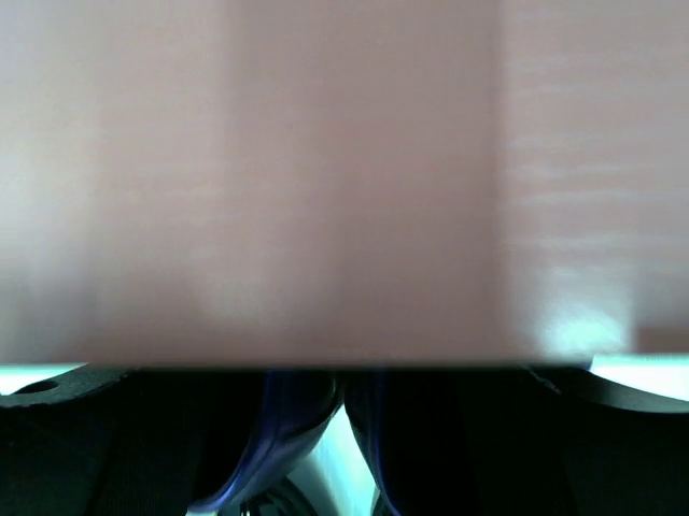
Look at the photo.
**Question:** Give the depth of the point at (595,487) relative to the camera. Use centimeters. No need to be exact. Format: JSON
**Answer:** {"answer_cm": 7}

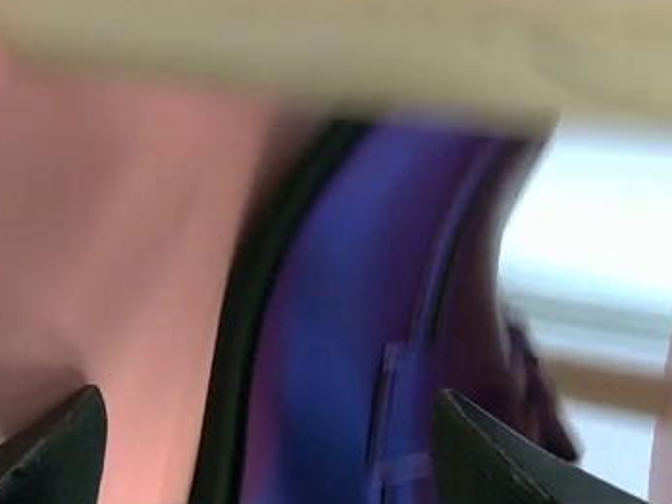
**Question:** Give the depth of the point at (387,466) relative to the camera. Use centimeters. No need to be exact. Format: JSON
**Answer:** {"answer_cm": 19}

